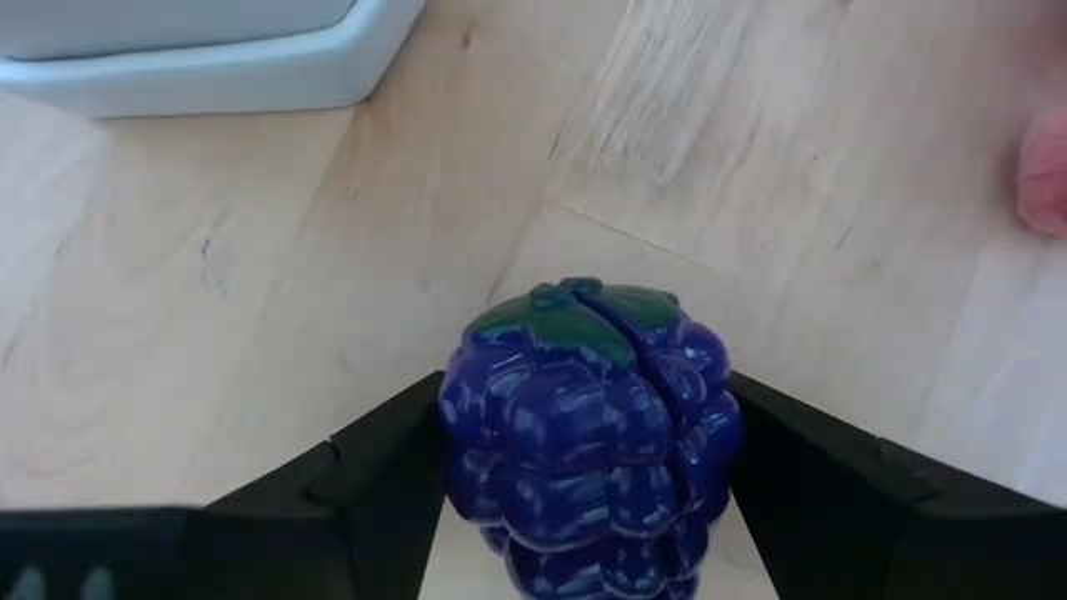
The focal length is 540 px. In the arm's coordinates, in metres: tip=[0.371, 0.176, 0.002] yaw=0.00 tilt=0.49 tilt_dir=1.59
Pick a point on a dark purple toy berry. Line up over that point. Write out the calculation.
Dark purple toy berry: at (587, 442)
Spot straight below the gripper: (587, 398)
Error right in the picture ≈ -0.003 m
Error up in the picture ≈ -0.004 m
Picture right, in the arm's axes = (cos(yaw), sin(yaw)) = (cos(0.00), sin(0.00)) = (1.000, 0.000)
Picture up, in the arm's axes = (-sin(yaw), cos(yaw)) = (0.000, 1.000)
Move = error right × picture right + error up × picture up = -0.003 × (1.000, 0.000) + (-0.004) × (0.000, 1.000) = (-0.003, -0.004) m
New position = tip + move = (0.371, 0.176) + (-0.003, -0.004) = (0.368, 0.172) m
Length of the move = √((-0.003)² + (-0.004)²) = 0.005 m
Lined up already (within 0.02 m)? 0.005 < 0.02, so yes
